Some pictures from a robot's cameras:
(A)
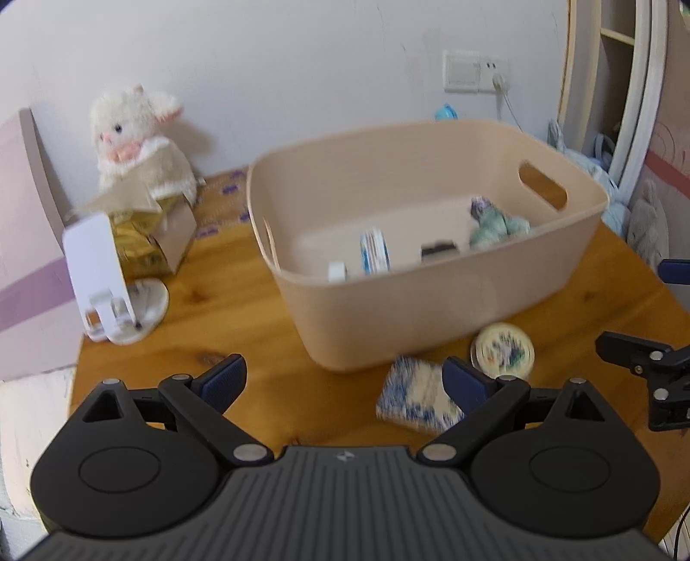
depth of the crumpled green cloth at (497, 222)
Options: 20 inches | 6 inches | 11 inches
11 inches
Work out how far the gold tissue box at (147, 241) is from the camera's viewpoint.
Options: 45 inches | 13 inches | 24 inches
13 inches
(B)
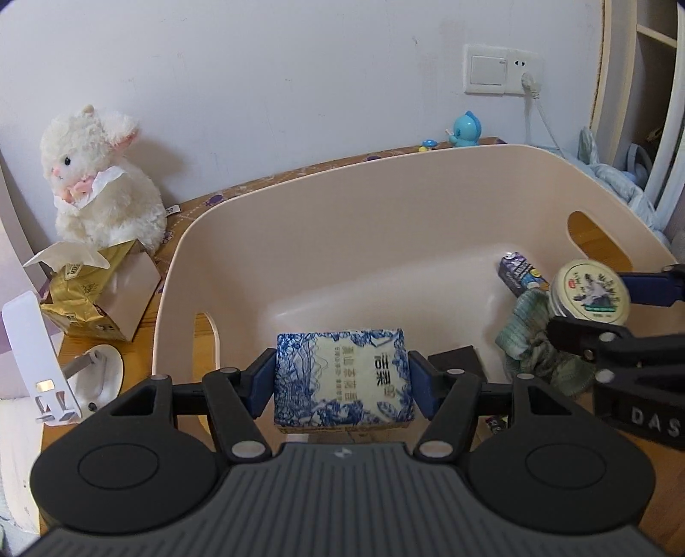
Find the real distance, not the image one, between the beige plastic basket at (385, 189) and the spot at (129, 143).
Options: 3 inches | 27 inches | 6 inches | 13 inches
13 inches
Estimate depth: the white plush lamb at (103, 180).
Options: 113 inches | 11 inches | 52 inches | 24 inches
11 inches
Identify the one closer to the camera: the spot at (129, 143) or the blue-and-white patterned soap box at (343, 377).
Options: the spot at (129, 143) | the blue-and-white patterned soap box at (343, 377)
the blue-and-white patterned soap box at (343, 377)
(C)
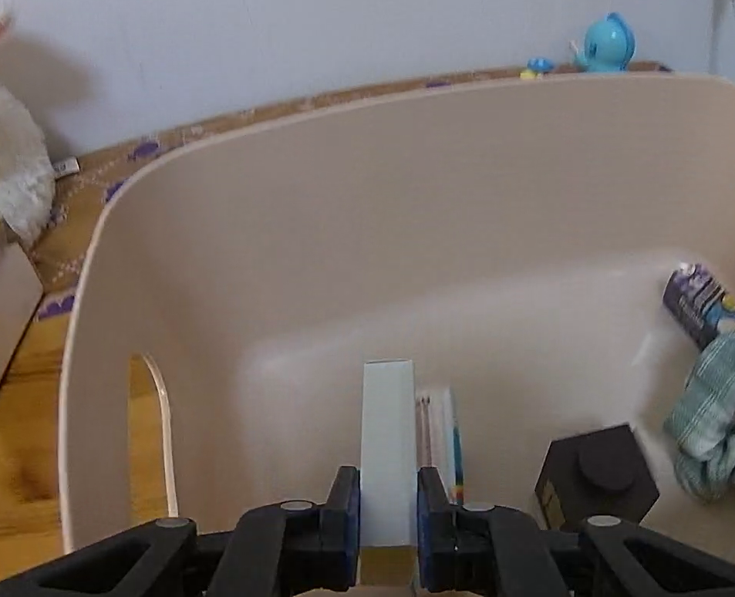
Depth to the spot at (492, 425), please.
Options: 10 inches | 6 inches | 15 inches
10 inches
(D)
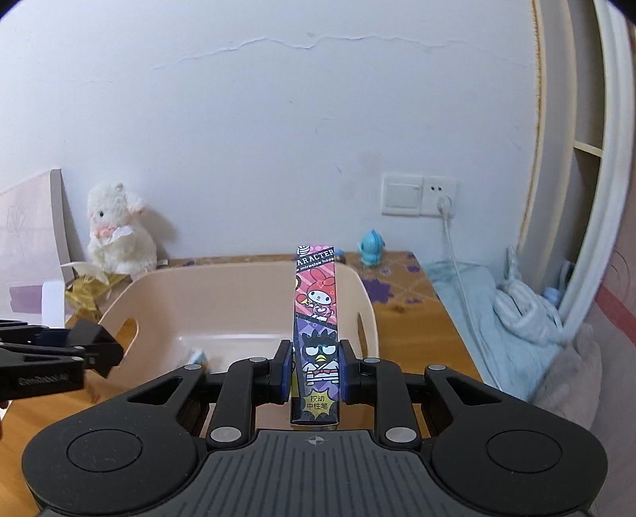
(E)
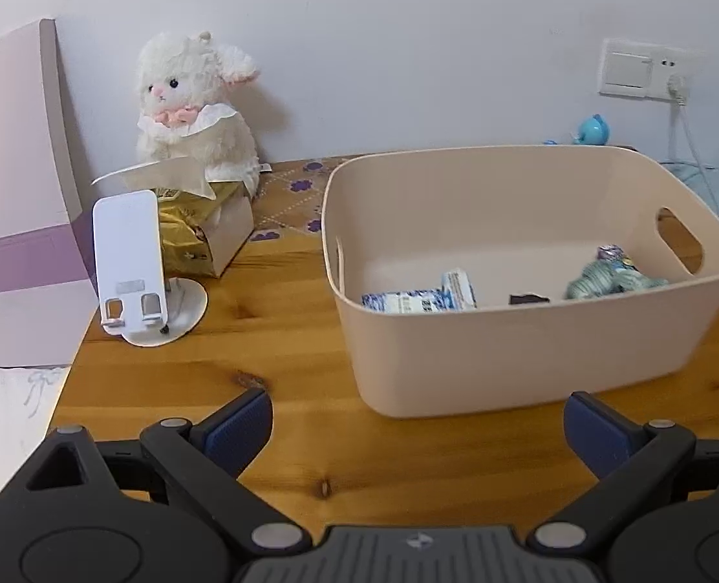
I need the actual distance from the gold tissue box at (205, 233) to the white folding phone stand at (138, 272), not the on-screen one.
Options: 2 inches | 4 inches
4 inches
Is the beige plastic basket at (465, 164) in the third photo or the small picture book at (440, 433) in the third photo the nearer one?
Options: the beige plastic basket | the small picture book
the small picture book
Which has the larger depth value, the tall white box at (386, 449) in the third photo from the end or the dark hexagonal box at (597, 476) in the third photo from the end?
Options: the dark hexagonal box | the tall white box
the dark hexagonal box
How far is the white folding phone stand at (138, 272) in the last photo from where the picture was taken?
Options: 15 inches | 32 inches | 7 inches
15 inches
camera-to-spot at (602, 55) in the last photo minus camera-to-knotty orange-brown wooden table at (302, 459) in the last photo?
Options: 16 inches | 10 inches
10 inches
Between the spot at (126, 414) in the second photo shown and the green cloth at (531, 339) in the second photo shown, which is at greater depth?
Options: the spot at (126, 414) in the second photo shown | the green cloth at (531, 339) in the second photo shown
the green cloth at (531, 339) in the second photo shown
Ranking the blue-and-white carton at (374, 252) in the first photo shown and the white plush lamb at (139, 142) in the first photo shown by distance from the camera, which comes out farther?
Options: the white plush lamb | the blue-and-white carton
the white plush lamb
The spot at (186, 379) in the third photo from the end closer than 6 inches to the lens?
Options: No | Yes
No
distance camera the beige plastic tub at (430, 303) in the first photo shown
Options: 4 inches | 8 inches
8 inches
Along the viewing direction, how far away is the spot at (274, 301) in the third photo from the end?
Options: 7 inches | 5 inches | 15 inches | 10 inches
10 inches
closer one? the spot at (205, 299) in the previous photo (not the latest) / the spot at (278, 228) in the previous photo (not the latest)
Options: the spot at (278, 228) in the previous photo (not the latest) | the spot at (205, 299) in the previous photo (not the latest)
the spot at (205, 299) in the previous photo (not the latest)
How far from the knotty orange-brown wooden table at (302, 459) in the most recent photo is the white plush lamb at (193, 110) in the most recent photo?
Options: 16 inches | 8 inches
16 inches
